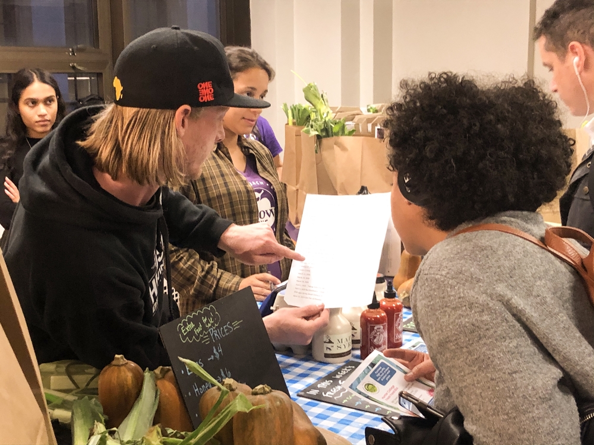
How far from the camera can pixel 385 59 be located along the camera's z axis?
166 inches

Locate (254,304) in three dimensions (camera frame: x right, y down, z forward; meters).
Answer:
(-0.08, 0.16, 1.16)

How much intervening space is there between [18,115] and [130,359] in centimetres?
278

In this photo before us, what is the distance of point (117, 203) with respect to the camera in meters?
1.16

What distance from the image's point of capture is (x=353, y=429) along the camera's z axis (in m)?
1.16

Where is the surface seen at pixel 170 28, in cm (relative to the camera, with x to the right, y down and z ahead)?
(-27, -42, 129)

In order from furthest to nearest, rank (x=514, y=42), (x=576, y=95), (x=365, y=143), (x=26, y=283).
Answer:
(x=514, y=42)
(x=365, y=143)
(x=576, y=95)
(x=26, y=283)

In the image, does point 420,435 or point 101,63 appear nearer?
point 420,435

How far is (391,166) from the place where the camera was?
3.56 feet

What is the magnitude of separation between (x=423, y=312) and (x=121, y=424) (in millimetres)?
481

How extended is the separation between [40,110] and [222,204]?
77.5 inches

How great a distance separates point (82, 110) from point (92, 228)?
330 mm

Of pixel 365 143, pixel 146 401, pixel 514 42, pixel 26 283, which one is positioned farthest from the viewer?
pixel 514 42

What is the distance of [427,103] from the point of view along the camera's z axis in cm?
98

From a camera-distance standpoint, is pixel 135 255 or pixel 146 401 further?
pixel 135 255

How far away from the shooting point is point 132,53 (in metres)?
1.22

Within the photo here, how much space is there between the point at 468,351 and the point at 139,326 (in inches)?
24.4

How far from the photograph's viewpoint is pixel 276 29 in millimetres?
4082

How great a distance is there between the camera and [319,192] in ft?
8.25

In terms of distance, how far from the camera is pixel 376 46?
415cm

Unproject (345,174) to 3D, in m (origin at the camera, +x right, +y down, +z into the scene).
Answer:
(0.19, -0.19, 2.39)

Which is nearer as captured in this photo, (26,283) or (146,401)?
(146,401)

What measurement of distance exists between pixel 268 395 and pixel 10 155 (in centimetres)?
305
